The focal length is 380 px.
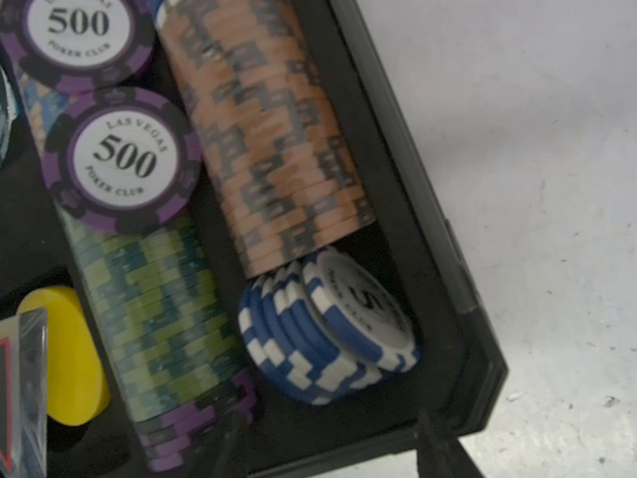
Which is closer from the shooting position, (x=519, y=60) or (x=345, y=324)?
(x=345, y=324)

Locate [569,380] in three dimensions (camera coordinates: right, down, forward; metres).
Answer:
(0.085, 0.044, 0.132)

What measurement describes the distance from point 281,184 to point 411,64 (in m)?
0.08

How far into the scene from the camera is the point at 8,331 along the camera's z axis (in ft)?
0.44

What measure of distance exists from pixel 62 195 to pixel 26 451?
3.90 inches

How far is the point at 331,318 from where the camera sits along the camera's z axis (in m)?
0.09

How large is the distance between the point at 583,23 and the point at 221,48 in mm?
115

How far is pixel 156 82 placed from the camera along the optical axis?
11.0 cm

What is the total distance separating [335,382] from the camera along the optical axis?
0.299 ft

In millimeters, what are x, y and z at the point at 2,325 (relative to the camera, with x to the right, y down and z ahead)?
(-114, 29, 136)

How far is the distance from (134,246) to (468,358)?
9.1cm

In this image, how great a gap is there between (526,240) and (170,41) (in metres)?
0.12

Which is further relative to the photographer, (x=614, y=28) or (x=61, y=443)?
(x=61, y=443)

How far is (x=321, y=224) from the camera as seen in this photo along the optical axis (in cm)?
8.8

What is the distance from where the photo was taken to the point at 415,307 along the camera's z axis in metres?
0.10

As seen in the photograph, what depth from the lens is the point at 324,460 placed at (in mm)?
104

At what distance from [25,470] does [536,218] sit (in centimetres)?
20.0

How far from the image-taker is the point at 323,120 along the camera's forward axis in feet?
0.30

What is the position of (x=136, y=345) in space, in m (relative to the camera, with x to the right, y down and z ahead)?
(-0.049, 0.026, 0.102)

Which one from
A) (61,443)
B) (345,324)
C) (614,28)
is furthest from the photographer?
(61,443)

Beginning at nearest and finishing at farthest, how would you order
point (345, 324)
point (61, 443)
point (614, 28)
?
1. point (345, 324)
2. point (614, 28)
3. point (61, 443)

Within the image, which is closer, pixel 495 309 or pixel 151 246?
pixel 151 246

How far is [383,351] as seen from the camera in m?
0.09
